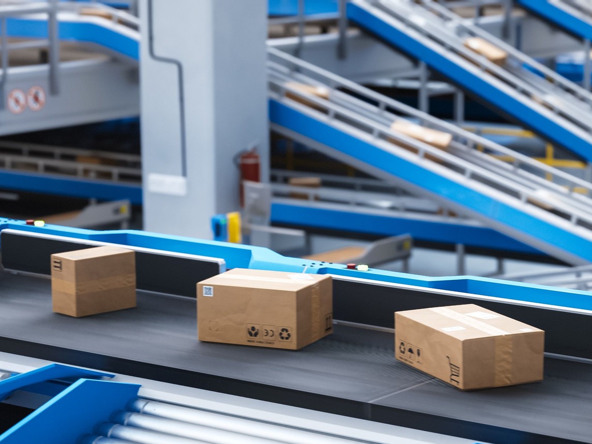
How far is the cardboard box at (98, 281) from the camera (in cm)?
420.3
